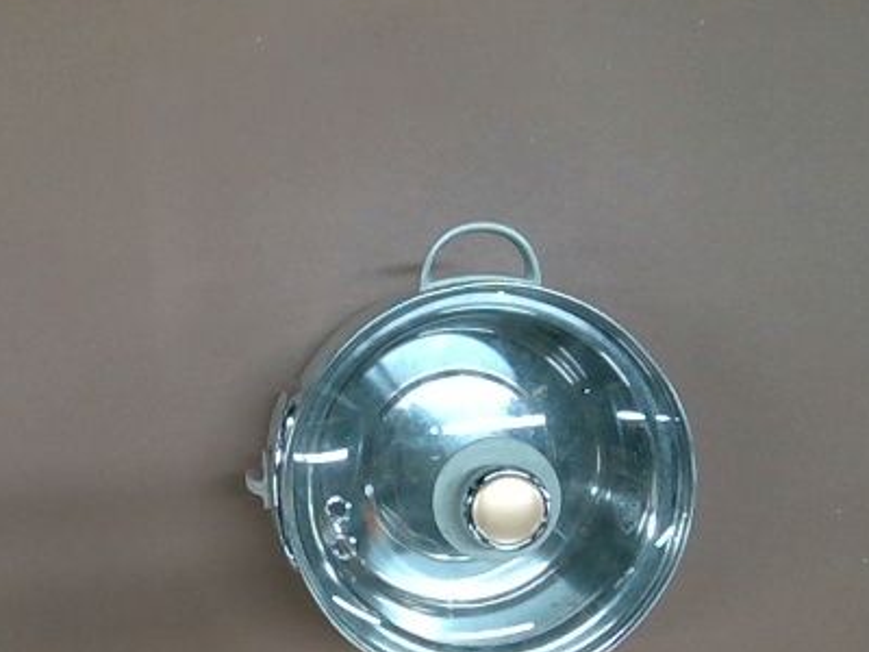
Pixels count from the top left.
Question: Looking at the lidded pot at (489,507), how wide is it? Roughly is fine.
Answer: It's about 25 centimeters across.

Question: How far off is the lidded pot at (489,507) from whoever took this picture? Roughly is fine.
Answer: Roughly 44 centimeters.

